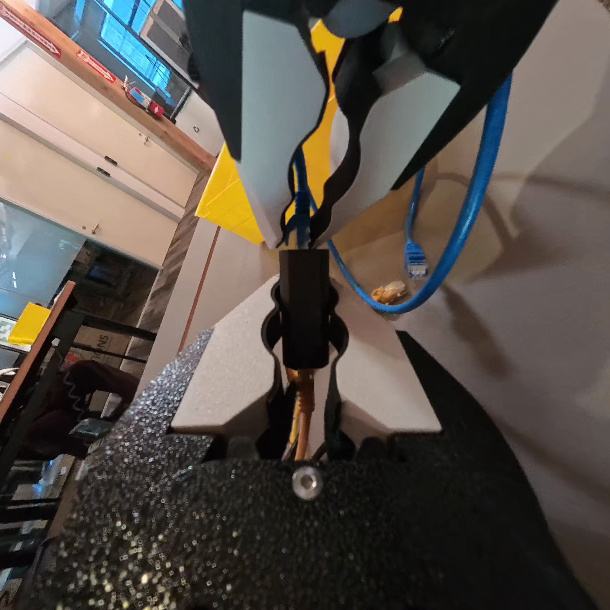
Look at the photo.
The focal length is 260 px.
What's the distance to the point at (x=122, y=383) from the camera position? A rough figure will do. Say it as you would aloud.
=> one hundred fifty-eight centimetres
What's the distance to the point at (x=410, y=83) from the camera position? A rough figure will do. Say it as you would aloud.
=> eight centimetres
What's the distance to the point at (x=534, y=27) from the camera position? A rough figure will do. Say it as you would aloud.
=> seven centimetres
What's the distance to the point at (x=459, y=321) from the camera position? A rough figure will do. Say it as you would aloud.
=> eighteen centimetres
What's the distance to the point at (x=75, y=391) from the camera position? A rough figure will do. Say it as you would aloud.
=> one hundred thirty-one centimetres
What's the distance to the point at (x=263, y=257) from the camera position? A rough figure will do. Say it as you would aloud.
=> forty centimetres
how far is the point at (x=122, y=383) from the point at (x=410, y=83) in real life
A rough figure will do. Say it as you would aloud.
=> one hundred ninety-eight centimetres
